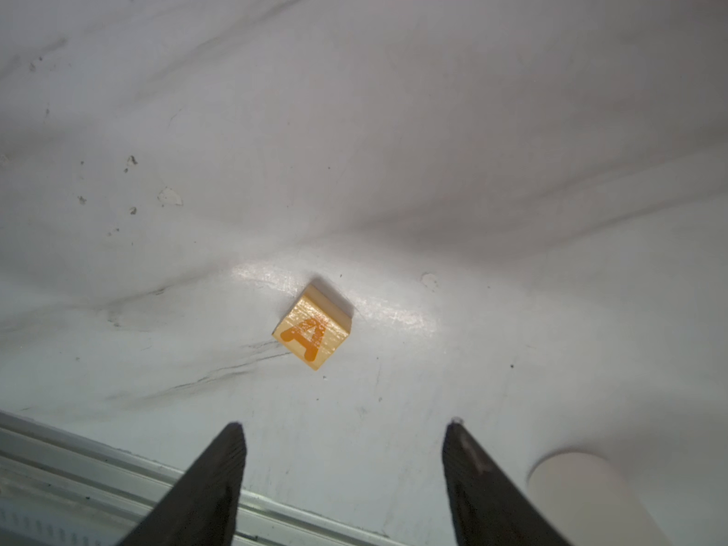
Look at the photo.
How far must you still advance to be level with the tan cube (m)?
0.063
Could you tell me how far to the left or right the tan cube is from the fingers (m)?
left by 0.014
